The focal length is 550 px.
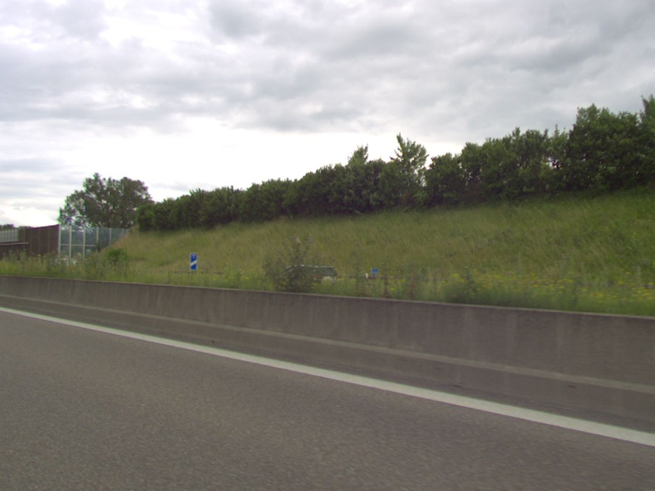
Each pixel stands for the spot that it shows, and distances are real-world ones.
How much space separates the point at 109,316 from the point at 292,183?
53215mm

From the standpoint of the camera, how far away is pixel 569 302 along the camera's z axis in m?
5.62

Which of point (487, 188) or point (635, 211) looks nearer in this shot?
point (635, 211)

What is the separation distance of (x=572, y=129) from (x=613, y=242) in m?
12.2

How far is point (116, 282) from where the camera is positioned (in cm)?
1277

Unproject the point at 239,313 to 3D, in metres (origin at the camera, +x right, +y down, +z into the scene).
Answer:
(-1.42, 1.08, 9.13)

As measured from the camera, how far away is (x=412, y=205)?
51183mm

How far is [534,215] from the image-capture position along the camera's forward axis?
3933 centimetres

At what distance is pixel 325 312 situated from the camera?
7.65m

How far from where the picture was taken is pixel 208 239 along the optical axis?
7076 cm

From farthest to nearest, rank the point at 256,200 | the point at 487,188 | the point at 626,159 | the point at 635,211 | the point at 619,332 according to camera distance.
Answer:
the point at 256,200
the point at 487,188
the point at 626,159
the point at 635,211
the point at 619,332

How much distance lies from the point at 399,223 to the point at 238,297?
133ft

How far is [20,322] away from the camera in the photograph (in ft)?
43.4

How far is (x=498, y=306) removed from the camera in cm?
580

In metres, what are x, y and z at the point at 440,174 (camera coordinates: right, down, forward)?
(10.13, -6.11, 47.74)

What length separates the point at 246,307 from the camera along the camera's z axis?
9054mm

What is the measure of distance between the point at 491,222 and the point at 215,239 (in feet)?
125

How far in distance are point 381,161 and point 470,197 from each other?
14189mm

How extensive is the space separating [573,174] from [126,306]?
36.5m

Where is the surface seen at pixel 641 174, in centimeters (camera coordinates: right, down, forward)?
(2309, -513, 3824)

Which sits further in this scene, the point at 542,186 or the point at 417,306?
the point at 542,186

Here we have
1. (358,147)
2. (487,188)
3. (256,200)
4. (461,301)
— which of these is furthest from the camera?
(256,200)

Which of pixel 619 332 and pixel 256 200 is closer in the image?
pixel 619 332
